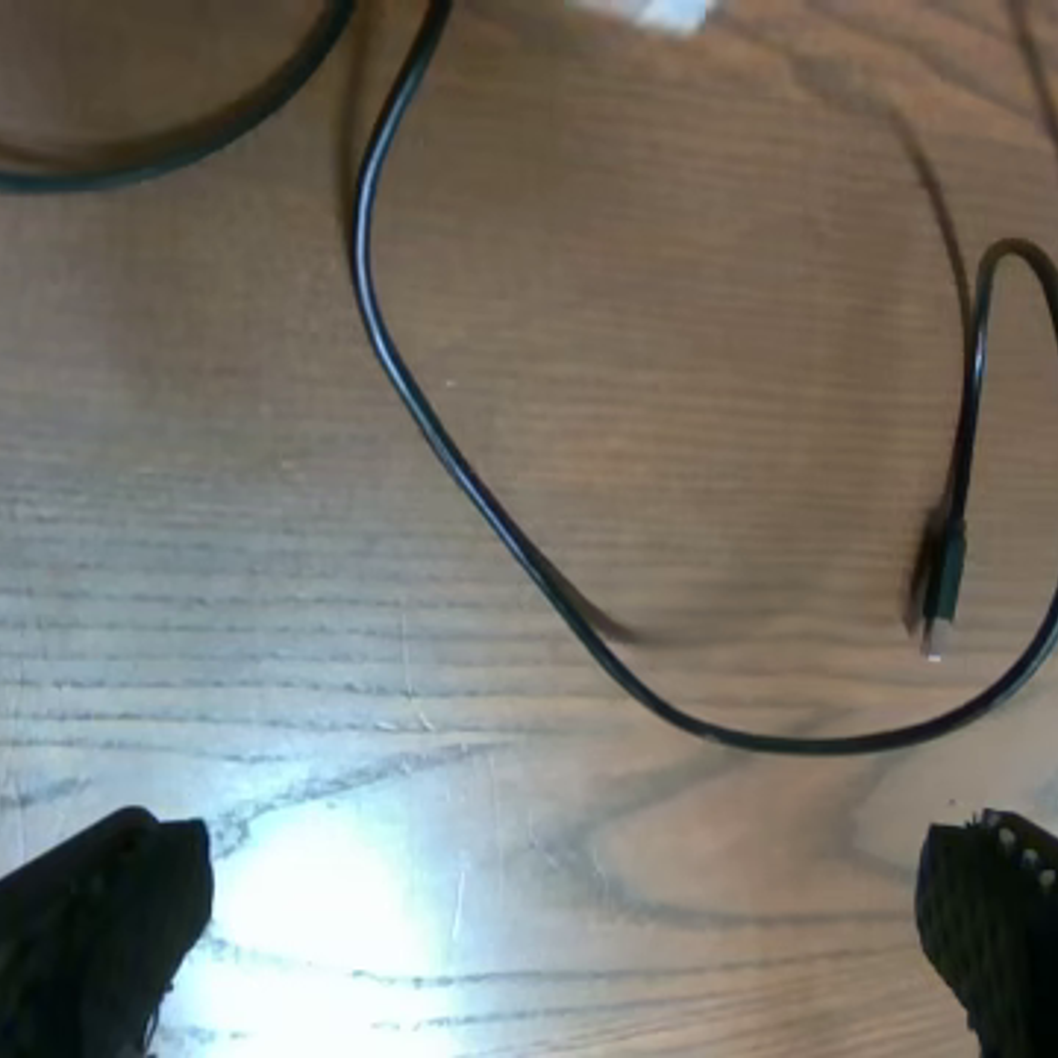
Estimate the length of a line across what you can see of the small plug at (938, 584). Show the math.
Real size ≈ 4.6 cm
Opposite edges: (928, 659), (947, 525)
Apparent size = √((947 − 928)² + (659 − 525)²) = 135 px
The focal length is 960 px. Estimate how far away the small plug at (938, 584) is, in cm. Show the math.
Depth = focal length × real size ÷ apparent size = 960 × 4.6 ÷ 135 = 32.7 cm
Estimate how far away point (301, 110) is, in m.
0.22
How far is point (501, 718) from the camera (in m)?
0.27
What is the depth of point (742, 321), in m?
0.27
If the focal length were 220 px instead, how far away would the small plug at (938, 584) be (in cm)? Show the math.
Depth = focal length × real size ÷ apparent size = 220 × 4.6 ÷ 135 = 7.5 cm
